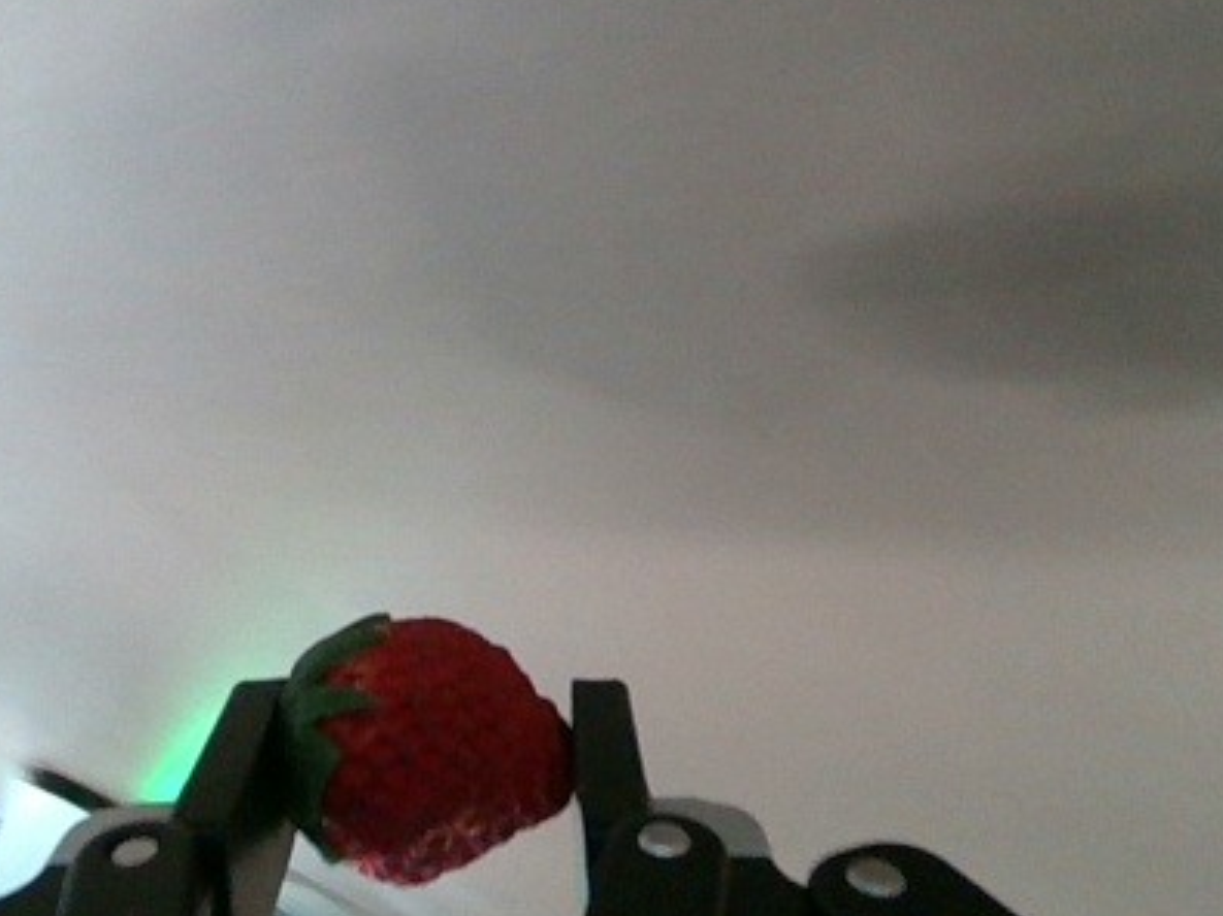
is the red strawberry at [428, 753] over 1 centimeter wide Yes
